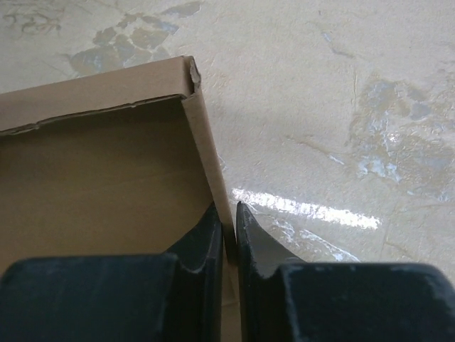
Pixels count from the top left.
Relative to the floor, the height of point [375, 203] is 0.00 meters.
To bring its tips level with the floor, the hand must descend 0.04 meters.
